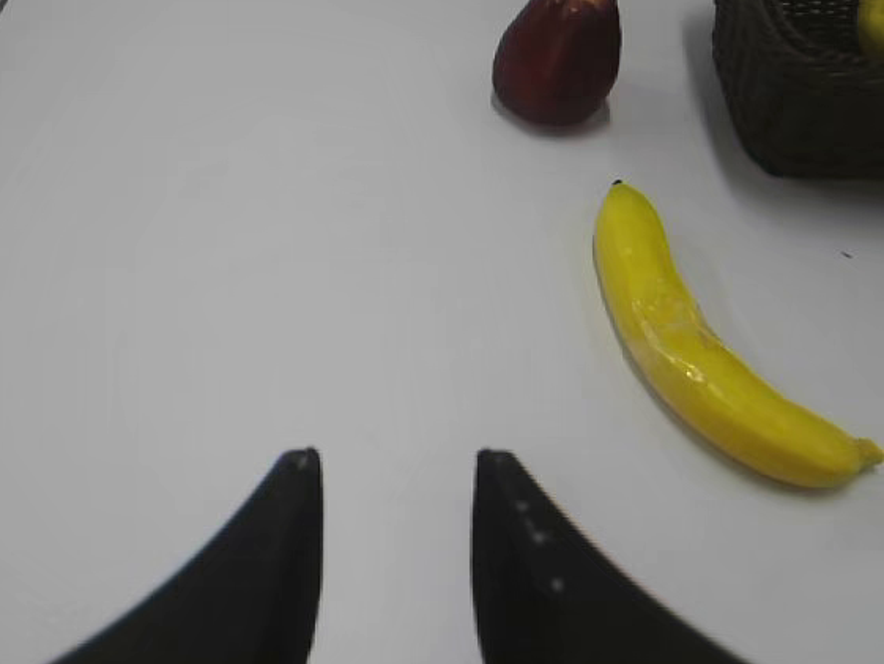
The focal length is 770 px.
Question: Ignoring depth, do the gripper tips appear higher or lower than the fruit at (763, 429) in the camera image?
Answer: Lower.

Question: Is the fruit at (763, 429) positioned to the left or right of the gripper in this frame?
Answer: Right.

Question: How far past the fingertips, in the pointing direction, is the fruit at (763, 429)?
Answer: 18.0 centimetres.

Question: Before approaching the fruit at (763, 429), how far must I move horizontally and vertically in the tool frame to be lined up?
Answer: 15.2 centimetres right, then 8.9 centimetres down.

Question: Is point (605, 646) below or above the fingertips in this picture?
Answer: Below.

